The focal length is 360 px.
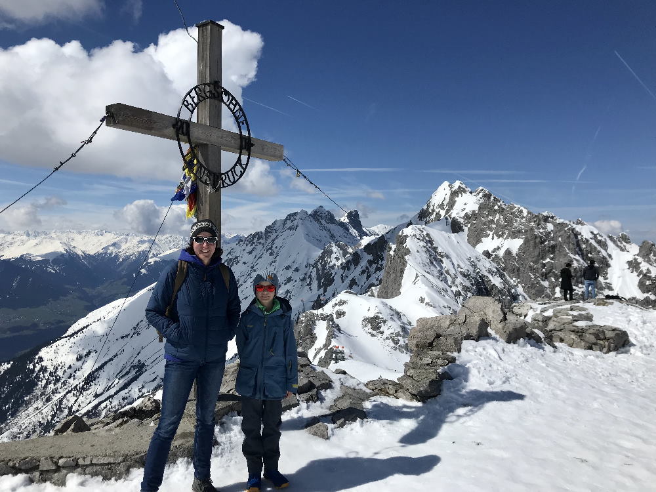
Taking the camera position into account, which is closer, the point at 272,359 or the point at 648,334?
the point at 272,359

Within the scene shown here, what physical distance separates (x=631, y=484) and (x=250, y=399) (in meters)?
6.43

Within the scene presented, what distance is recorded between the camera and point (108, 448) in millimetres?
6043

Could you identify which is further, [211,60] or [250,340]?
[211,60]

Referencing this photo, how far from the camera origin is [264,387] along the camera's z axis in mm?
5699

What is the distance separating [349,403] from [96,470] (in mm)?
5262

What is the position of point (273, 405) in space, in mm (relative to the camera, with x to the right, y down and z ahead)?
(-857, 2489, 5703)

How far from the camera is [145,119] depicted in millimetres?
6258

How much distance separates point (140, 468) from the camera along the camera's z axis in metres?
5.84

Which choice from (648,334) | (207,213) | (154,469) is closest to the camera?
(154,469)

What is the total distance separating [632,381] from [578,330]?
4.38 metres

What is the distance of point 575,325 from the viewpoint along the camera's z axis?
17.2 metres

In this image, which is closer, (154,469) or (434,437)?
(154,469)

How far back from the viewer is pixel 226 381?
357 inches

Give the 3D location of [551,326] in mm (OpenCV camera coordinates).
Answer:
(10792, 3883, 17609)

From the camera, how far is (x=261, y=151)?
8117mm

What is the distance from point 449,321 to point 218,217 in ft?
38.7

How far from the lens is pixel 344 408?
8656 millimetres

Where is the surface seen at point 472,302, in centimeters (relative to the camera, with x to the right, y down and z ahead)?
(687, 266, 1731)

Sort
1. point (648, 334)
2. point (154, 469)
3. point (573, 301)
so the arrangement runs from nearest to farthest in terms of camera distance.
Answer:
point (154, 469) < point (648, 334) < point (573, 301)

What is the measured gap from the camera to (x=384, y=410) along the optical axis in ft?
29.8

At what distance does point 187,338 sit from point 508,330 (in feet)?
43.3

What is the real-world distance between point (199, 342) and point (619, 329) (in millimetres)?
18454
